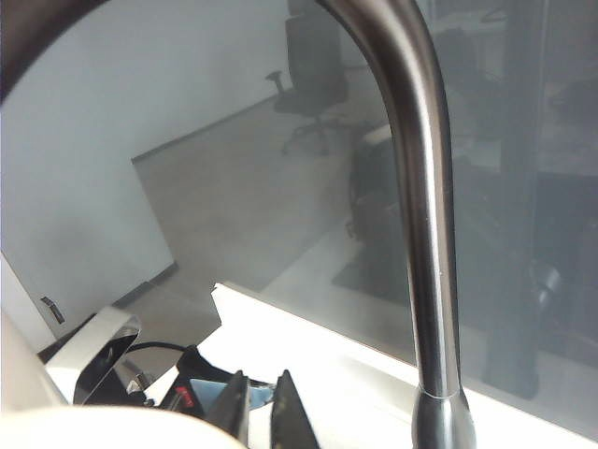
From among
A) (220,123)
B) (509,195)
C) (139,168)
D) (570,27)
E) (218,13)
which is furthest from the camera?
(139,168)

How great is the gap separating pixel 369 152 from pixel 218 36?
15.2 cm

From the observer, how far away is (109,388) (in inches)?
11.56

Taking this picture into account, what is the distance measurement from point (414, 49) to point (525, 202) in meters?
0.133

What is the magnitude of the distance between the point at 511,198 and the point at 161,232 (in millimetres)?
463

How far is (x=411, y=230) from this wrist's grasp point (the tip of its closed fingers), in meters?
0.121

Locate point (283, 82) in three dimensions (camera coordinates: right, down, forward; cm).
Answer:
(-1.5, -10.2, 31.0)

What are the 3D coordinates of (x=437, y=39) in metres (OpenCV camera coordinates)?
(0.070, -0.096, 0.225)

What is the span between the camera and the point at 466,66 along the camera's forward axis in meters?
0.222

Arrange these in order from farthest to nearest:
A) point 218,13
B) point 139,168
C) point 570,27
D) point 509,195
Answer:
point 139,168
point 218,13
point 509,195
point 570,27

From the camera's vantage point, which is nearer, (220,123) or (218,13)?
(218,13)

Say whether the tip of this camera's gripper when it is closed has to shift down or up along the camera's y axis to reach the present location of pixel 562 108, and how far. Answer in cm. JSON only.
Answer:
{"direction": "up", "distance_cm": 9.2}

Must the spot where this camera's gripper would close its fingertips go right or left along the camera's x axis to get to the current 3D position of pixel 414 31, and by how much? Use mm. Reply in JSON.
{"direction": "right", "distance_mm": 46}

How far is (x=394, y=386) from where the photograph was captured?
382 millimetres

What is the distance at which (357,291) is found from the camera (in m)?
0.375

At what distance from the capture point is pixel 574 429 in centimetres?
29.4

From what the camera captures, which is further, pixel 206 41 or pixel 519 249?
pixel 206 41

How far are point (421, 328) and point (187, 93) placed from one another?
0.969ft

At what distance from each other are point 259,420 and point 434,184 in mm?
338

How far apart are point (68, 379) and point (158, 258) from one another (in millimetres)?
399

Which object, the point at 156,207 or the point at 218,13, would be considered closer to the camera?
the point at 218,13

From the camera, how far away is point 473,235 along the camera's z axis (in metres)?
0.271

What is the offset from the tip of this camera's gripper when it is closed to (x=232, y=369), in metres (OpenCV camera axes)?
(-0.075, 0.132, 0.398)

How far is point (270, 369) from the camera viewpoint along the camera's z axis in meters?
0.481

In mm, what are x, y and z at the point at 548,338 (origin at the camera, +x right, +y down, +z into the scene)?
(156, 73, 272)

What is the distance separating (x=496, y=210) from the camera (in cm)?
25.2

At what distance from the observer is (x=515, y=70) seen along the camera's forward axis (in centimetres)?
20.8
